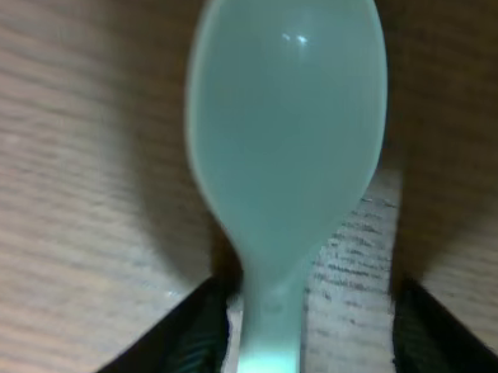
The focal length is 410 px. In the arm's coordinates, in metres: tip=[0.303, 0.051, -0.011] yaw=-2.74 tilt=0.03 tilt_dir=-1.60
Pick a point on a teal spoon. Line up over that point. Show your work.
Teal spoon: at (285, 117)
Where the gripper would land: (299, 299)
Gap right in the image ≈ -0.003 m
Gap up in the image ≈ 0.047 m
Image right, in the arm's axes = (cos(yaw), sin(yaw)) = (cos(-2.74), sin(-2.74)) = (-0.920, -0.391)
Image up, in the arm's axes = (-sin(yaw), cos(yaw)) = (0.391, -0.920)
Move = gap right × image right + gap up × image up = -0.003 × (-0.920, -0.391) + 0.047 × (0.391, -0.920) = (0.021, -0.042) m
Goal = tip + move = (0.303, 0.051) + (0.021, -0.042) = (0.324, 0.009) m
Length of the move = √(0.021² + (-0.042)²) = 0.047 m
Lined up to begin with (within 0.02 m)? 0.047 ≥ 0.02, so no
